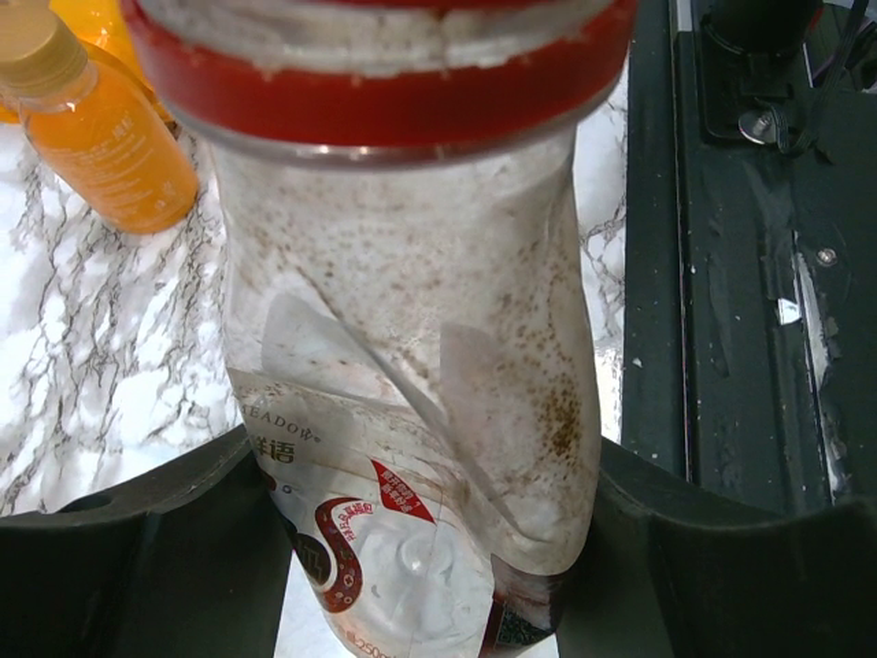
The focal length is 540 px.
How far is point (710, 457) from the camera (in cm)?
27.0
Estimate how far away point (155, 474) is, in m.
0.09
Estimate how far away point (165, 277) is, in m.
0.32
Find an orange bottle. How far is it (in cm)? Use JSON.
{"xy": [89, 122], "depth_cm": 26.8}
